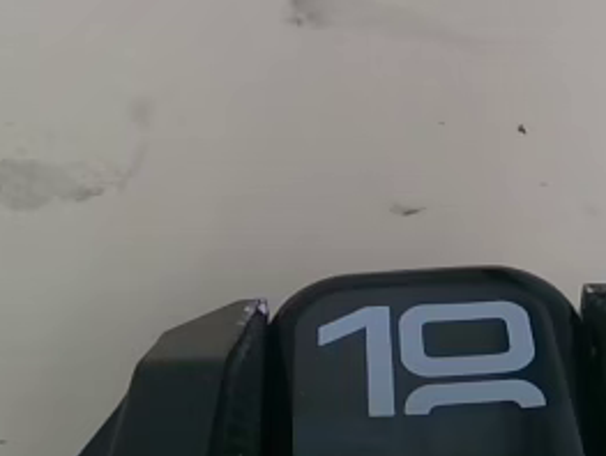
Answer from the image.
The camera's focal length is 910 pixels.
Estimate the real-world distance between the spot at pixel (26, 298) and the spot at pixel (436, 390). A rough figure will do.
55 millimetres

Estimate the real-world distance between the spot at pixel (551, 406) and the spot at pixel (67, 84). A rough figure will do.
86 millimetres

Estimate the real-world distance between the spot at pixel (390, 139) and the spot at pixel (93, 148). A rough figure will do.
42 millimetres

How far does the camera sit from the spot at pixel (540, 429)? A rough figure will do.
86 millimetres

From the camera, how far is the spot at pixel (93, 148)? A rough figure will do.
129 millimetres

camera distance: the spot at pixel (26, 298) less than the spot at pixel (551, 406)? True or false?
False

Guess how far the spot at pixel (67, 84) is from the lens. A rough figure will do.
136 millimetres

